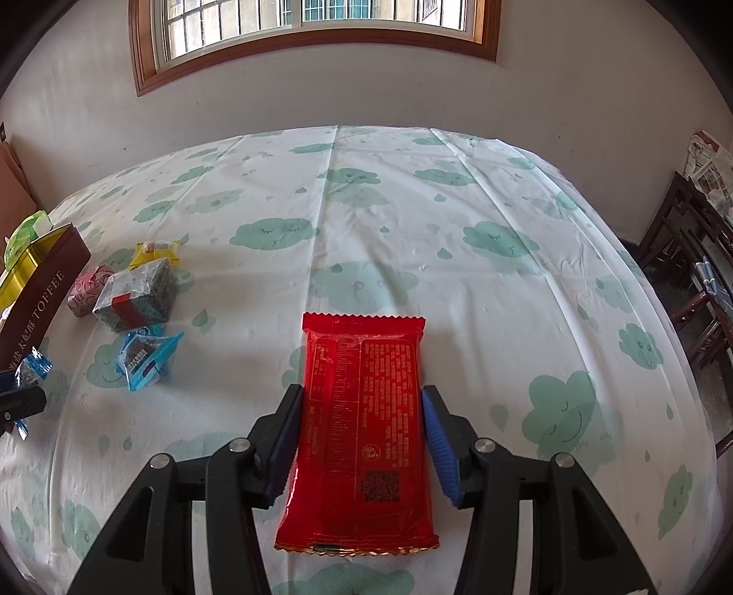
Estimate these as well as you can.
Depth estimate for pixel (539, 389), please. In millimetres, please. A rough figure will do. Approx. 128 mm
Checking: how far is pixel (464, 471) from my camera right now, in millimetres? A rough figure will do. Approx. 67 mm
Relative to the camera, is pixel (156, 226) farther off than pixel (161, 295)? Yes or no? Yes
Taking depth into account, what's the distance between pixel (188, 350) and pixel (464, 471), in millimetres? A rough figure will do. Approx. 152 mm
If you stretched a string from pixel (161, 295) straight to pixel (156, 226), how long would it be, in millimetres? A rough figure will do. Approx. 145 mm
